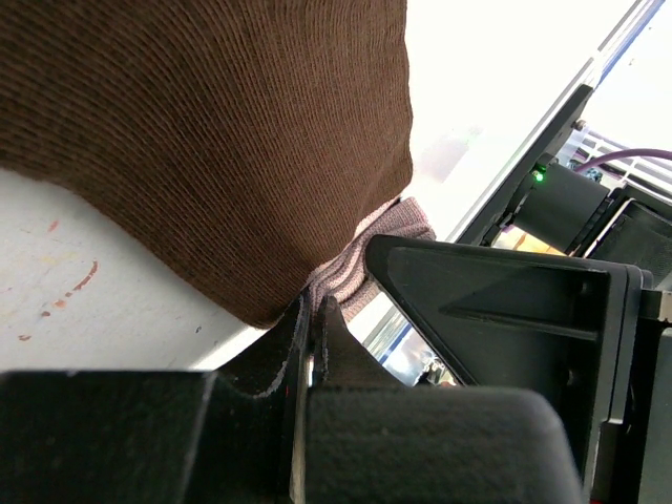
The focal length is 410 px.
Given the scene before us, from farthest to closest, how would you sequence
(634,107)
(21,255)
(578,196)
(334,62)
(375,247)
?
(634,107)
(578,196)
(375,247)
(334,62)
(21,255)

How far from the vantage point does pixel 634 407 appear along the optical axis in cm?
13.2

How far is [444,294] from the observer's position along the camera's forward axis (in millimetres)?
145

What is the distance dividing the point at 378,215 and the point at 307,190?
0.188 feet

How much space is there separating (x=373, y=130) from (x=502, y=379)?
96 millimetres

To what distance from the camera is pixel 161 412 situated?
3.2 centimetres

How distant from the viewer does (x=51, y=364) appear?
8.4cm

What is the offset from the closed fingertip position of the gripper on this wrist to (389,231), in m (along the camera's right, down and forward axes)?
(0.028, -0.027, 0.019)

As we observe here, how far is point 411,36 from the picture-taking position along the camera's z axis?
0.381ft

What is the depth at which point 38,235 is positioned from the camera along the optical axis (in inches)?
2.63

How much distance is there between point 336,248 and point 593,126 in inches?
25.17

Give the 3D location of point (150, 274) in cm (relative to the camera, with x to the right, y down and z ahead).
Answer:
(-4.1, 0.4, 9.1)

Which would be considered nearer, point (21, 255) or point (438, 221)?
point (21, 255)

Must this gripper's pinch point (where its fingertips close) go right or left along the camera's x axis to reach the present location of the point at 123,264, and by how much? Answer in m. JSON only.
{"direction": "left", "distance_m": 0.037}

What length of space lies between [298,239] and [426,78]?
0.071m

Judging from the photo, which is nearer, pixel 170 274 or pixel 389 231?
pixel 170 274

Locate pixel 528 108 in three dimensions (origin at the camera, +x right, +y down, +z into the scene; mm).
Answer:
(127, -95, 266)

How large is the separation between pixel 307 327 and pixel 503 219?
296 millimetres

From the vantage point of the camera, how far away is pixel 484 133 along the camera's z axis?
0.731 feet

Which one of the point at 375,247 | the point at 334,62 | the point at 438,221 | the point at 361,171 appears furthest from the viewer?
the point at 438,221

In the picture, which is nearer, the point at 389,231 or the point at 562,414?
the point at 562,414

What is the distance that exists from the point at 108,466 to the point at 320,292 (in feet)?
0.385

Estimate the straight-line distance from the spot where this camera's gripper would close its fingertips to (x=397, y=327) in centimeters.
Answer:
19.1

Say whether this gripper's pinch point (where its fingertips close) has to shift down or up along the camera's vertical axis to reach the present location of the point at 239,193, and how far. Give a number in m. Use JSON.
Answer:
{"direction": "up", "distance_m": 0.031}

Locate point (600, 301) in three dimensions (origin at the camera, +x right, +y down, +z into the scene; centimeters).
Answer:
(8.5, 1.5, 13.0)

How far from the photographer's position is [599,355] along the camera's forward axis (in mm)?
128

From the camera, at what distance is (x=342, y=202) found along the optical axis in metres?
0.127
